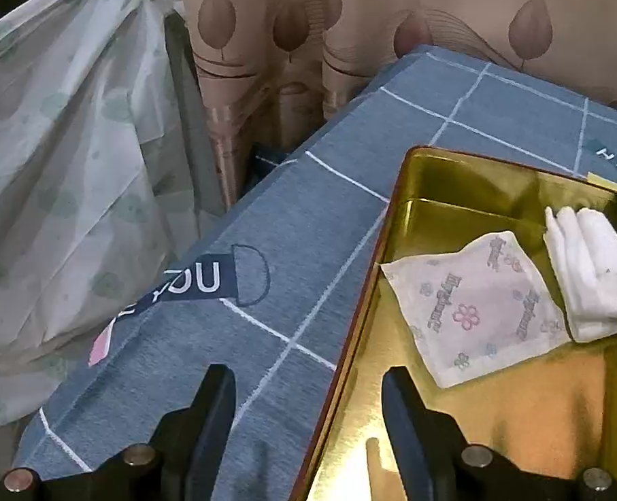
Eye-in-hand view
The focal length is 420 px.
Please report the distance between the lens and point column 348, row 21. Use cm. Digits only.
45.1
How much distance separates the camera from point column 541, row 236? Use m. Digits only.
0.258
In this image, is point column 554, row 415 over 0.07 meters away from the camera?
Yes
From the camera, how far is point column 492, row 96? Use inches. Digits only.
15.1
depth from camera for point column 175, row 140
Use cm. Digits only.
64.3
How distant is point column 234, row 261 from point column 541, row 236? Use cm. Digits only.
20.8
